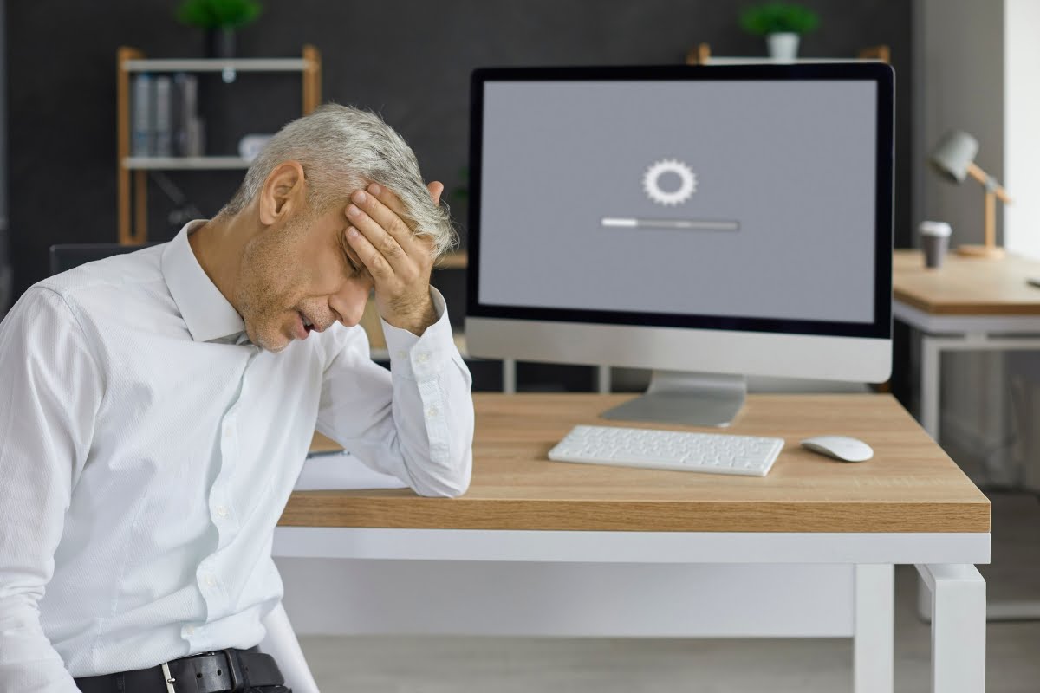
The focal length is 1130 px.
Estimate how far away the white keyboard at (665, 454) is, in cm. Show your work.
Opposite edges: (557, 442), (777, 458)
Actual size: about 26.6 cm
Size in the image = sqrt((777 - 557)^2 + (458 - 442)^2) = 221 px
Depth = focal length * actual size / size in the image = 1130 * 26.6 / 221 = 136.0 cm
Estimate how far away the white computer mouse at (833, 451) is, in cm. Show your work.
Opposite edges: (801, 442), (873, 453)
Actual size: about 8.9 cm
Size in the image = sqrt((873 - 801)^2 + (453 - 442)^2) = 73 px
Depth = focal length * actual size / size in the image = 1130 * 8.9 / 73 = 137.8 cm
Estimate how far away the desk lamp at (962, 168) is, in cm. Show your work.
Opposite edges: (954, 131), (995, 254)
Actual size: about 40.8 cm
Size in the image = sqrt((995 - 954)^2 + (254 - 131)^2) = 130 px
Depth = focal length * actual size / size in the image = 1130 * 40.8 / 130 = 354.6 cm
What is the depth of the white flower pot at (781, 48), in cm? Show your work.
Opposite edges: (766, 42), (800, 42)
Actual size: about 13.8 cm
Size in the image = 800 - 766 = 34 px
Depth = focal length * actual size / size in the image = 1130 * 13.8 / 34 = 458.6 cm
